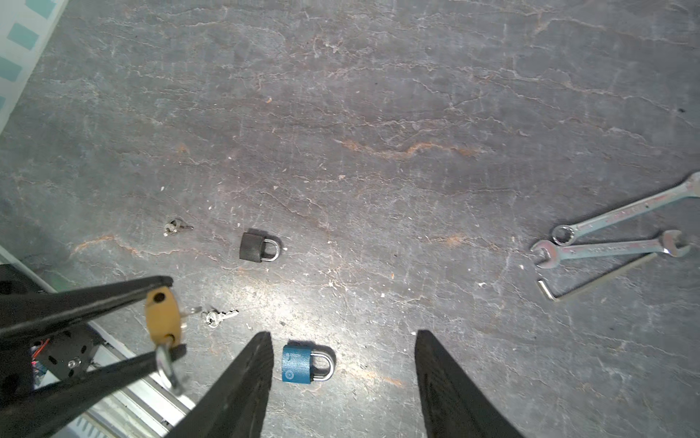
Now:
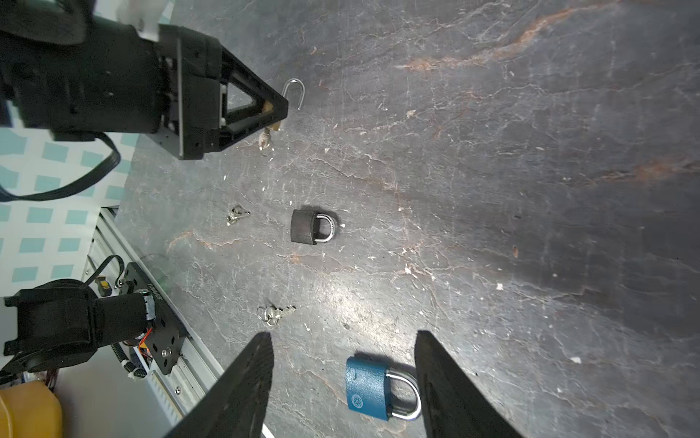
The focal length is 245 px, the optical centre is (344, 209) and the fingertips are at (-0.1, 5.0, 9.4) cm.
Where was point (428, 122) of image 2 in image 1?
[352, 186]
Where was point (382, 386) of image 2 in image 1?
[308, 362]
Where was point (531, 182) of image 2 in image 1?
[404, 237]
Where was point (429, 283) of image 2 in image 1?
[343, 293]
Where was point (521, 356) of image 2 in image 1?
[389, 334]
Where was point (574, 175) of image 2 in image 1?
[423, 236]
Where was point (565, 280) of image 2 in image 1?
[413, 292]
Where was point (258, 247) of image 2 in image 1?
[201, 260]
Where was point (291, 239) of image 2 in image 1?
[240, 257]
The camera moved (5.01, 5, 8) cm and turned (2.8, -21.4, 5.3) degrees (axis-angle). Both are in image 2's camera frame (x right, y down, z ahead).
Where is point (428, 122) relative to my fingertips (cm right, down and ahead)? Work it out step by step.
Same point in image 1: (352, 186)
Lens distortion: small
Without the rotation = (352, 186) rotated by (-2.8, 21.4, -5.3) degrees = (447, 191)
Parallax in y = 191 − 122 = 69 px
Pixels from centre = 191 − 209 = -18 px
Depth = (focal length × move down − pixels from centre × move ahead) / parallax = (245 × 5 − (-18) × 8) / 69 = (1225 − (-144)) / 69 = 1369 / 69 = 19.8 cm
Right of the camera ≈ 6.7 cm
Down from the camera ≈ -6.6 cm
Offset = (right, down, depth) − fingertips = (6.7, -6.6, 19.8) − (-0.1, 5.0, 9.4) = (6.8, -11.6, 10.4) cm
Is that point where the fingertips would close? no
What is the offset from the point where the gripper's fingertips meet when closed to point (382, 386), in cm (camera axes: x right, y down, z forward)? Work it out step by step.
Same point in image 1: (308, 362)
Lens distortion: small
Without the rotation = (308, 362) rotated by (-2.8, 21.4, -5.3) degrees = (417, 382)
Parallax in x = 417 − 382 = 35 px
Pixels from centre = 417 − 344 = 73 px
Depth = (focal length × move right − pixels from centre × move ahead) / parallax = (245 × 5.01 − 73 × 8) / 35 = (1227.45 − 584) / 35 = 643.45 / 35 = 18.4 cm
Right of the camera ≈ 2.9 cm
Down from the camera ≈ 12.4 cm
Offset = (right, down, depth) − fingertips = (2.9, 12.4, 18.4) − (-0.1, 5.0, 9.4) = (3.0, 7.4, 9.0) cm
Is that point where the fingertips would close? no
